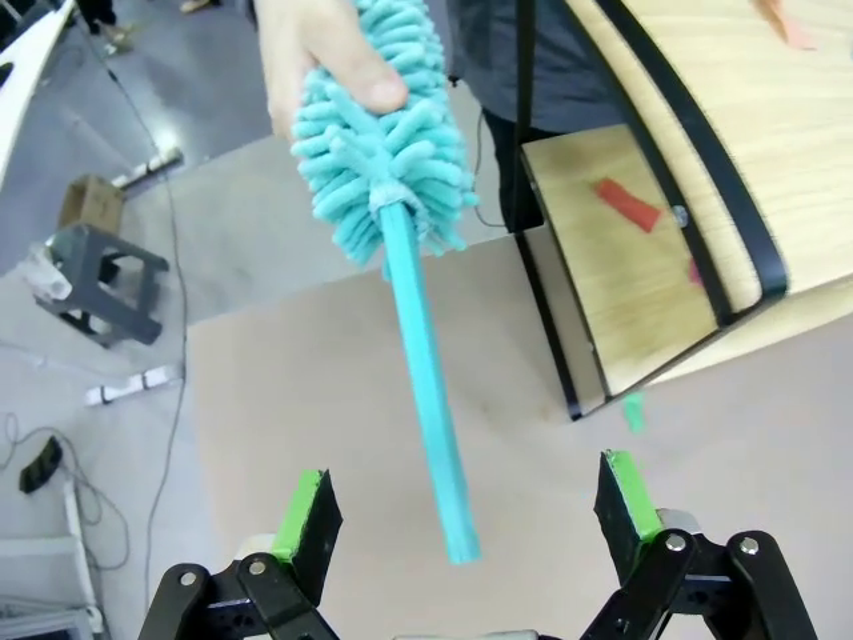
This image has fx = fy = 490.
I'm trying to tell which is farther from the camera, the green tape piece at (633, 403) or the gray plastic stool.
gray plastic stool
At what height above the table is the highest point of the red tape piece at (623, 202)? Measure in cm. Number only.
16.3
